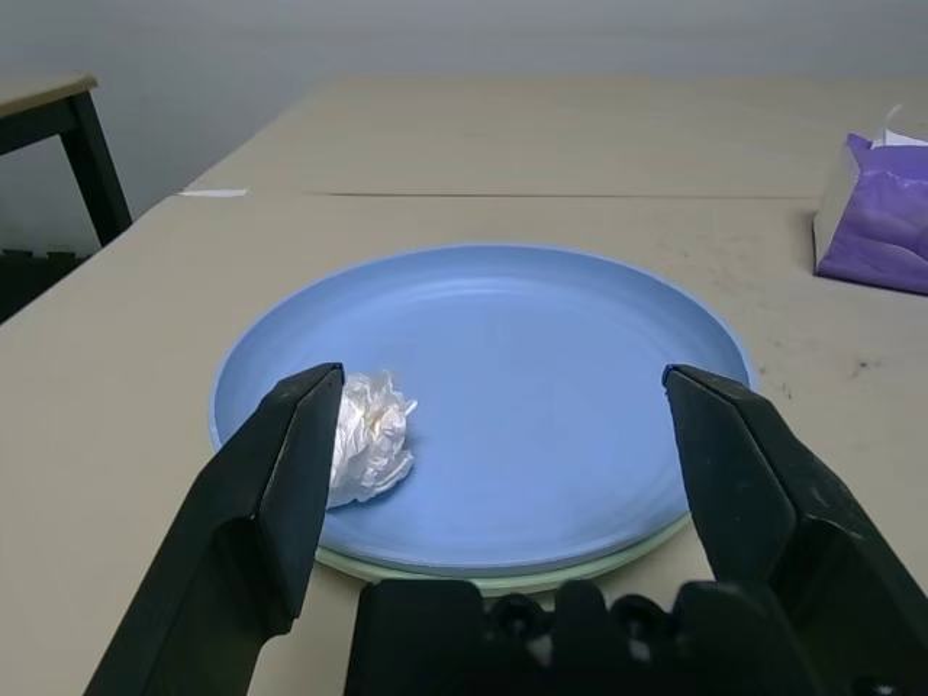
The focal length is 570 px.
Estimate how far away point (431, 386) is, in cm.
23.1
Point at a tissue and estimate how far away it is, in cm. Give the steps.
Pixel: (366, 437)
Endpoints: (367, 501), (384, 371)
Span in pixels = √((384 − 367)² + (501 − 371)²) = 131 px
True span ≈ 4.0 cm
Depth = focal length × true span ÷ span in pixels = 570 × 4.0 ÷ 131 = 17.4 cm
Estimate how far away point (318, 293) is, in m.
0.263
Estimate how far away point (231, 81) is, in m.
1.240
